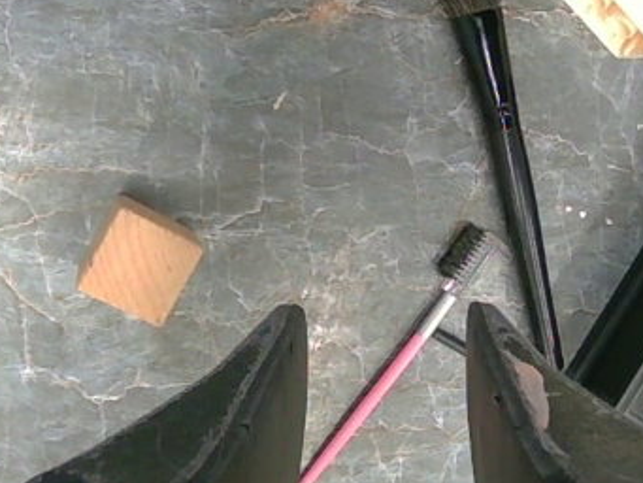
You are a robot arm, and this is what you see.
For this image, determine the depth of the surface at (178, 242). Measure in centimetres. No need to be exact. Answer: 27 cm
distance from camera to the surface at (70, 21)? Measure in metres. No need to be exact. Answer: 0.27 m
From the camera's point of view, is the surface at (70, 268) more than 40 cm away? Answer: no
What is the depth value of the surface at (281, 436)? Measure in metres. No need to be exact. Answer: 0.11 m
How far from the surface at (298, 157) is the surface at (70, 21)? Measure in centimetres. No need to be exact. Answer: 9 cm
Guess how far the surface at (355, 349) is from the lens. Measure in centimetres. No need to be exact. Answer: 32 cm
